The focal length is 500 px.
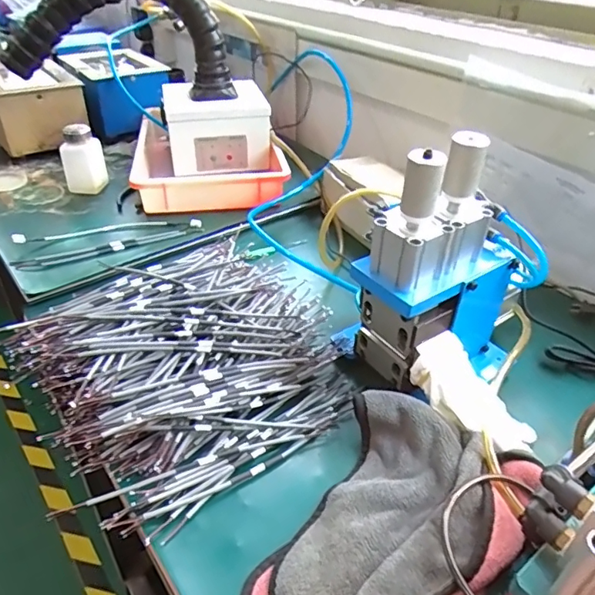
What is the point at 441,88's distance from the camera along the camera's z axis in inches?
38.16

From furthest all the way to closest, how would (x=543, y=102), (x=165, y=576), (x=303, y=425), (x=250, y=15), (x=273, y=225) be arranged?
(x=250, y=15), (x=273, y=225), (x=543, y=102), (x=303, y=425), (x=165, y=576)

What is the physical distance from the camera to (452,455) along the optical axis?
0.43 m

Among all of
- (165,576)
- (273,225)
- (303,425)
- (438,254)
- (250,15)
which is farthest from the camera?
(250,15)

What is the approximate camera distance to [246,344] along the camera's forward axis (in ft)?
1.72

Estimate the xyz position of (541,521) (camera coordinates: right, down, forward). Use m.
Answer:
(0.123, 0.113, 0.254)

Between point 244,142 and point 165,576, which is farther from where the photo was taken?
point 244,142

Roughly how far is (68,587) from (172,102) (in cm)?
126.6

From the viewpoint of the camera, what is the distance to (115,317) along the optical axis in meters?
0.51

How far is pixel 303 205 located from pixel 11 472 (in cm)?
119.1

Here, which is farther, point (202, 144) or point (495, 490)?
point (202, 144)

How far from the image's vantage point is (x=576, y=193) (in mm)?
652

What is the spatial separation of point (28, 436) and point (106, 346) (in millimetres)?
1104

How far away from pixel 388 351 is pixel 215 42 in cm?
61.6

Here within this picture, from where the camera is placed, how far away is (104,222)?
76.3 cm

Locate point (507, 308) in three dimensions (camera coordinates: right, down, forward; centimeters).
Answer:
(24.6, 1.3, 58.9)

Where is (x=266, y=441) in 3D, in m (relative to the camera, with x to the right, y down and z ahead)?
(-0.030, 0.137, 0.478)

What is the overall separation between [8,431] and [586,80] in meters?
1.54

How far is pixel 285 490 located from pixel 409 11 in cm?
78.7

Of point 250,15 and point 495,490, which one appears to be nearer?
point 495,490

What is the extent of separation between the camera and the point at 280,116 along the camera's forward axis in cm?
102.2

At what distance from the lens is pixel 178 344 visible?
0.50 meters

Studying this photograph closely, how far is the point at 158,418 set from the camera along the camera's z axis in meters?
0.45
